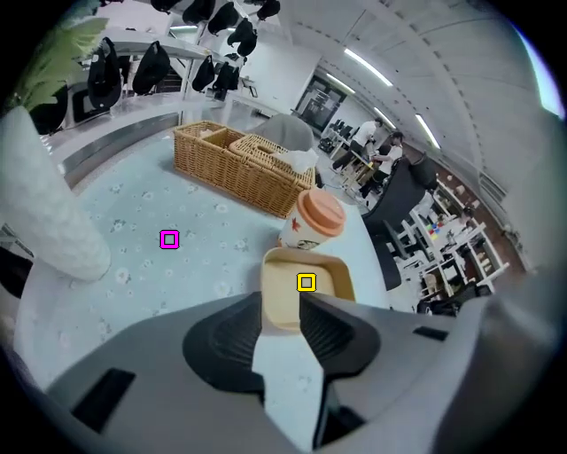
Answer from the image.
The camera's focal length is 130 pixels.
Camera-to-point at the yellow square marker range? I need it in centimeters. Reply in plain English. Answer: The point at the yellow square marker has a depth from the camera of 23.2cm.
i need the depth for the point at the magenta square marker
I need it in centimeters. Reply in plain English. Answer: In camera coordinates, the point at the magenta square marker has a depth of 17.3cm.
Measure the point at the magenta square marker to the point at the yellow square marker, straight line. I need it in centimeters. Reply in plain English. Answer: In the real scene, the point at the magenta square marker and the point at the yellow square marker are separated by 24.1cm, point to point.
